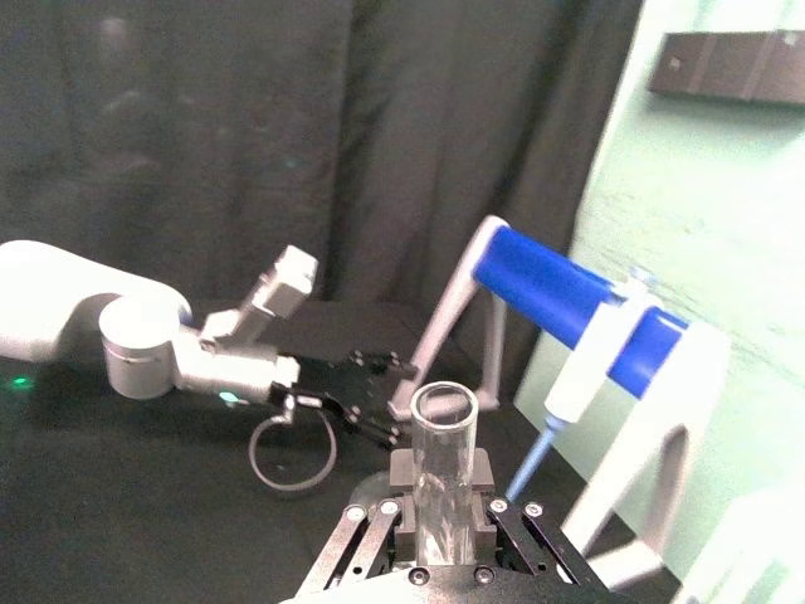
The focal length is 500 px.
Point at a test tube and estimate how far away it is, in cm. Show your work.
Pixel: (443, 405)
Edges: (414, 473), (472, 473)
Apparent size = 472 - 414 = 58 px
Real size ≈ 1.8 cm
Distance = focal length * real size / apparent size = 500 * 1.8 / 58 = 15.5 cm
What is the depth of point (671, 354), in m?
0.381
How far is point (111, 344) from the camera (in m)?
0.411
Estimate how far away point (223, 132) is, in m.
0.753
